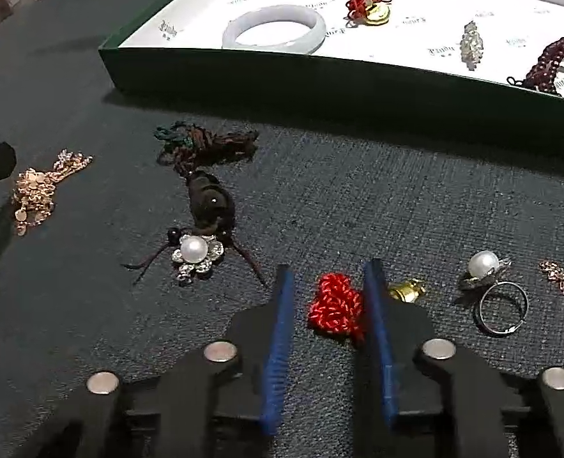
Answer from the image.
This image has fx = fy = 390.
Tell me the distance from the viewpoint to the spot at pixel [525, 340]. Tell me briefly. From the viewpoint of this photo, the spot at pixel [525, 340] is 11.1 centimeters away.
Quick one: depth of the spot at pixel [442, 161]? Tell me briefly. The z-distance from the camera to the spot at pixel [442, 161] is 15.9 centimeters.
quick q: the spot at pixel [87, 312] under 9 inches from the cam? yes
